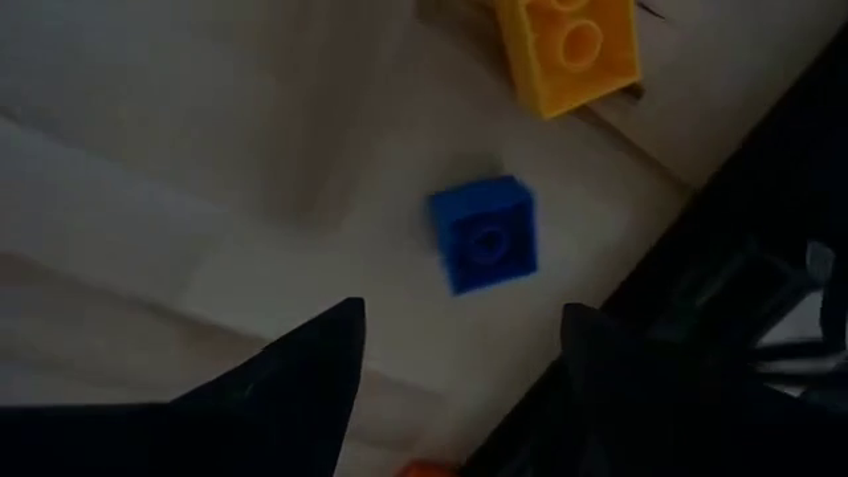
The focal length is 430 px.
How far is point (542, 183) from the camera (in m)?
0.163
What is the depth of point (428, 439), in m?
0.220
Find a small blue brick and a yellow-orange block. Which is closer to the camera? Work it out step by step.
Small blue brick: pixel (484, 216), depth ≈ 14.3 cm
Yellow-orange block: pixel (570, 37), depth ≈ 12.2 cm
Comparison: 12.2 < 14.3
Closer: yellow-orange block
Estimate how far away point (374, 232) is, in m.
0.159
